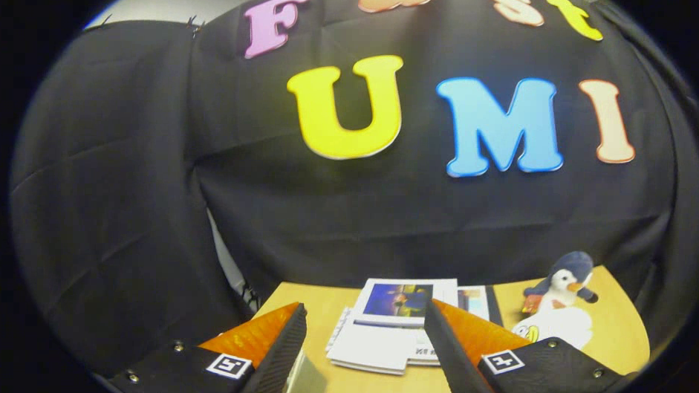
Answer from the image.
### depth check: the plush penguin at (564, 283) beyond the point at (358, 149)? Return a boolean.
False

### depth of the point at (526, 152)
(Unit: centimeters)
Approx. 52.6 cm.

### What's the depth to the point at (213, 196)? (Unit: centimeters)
Approx. 88.0 cm.

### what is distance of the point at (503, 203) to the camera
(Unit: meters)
Approx. 0.585 m.

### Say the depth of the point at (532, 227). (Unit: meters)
Approx. 0.563 m.

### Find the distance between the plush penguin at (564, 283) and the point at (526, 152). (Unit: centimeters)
Approx. 40.1 cm.

